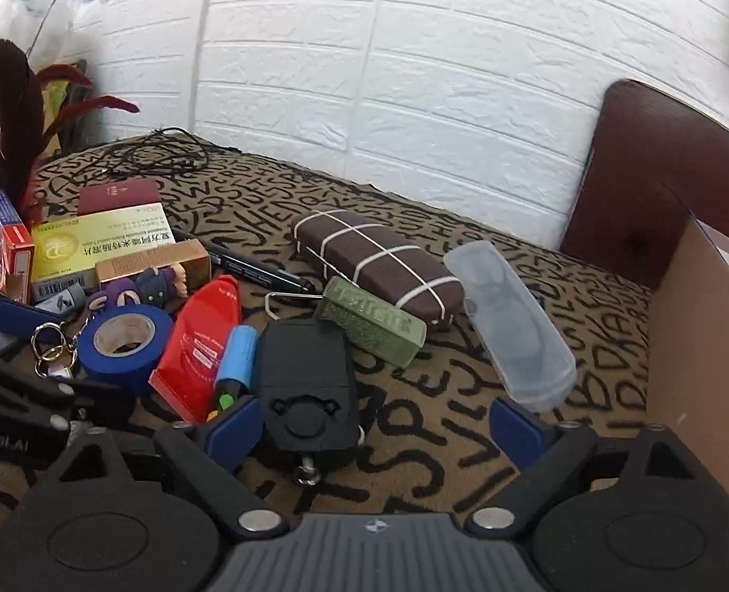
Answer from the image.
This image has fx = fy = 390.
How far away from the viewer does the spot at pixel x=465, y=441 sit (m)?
0.188m
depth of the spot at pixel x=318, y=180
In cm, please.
51.7cm
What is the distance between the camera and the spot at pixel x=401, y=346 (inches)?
8.7in
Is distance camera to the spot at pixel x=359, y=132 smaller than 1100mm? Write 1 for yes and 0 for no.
1
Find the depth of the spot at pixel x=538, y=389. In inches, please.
7.9in
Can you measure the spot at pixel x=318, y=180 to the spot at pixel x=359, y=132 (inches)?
3.8in
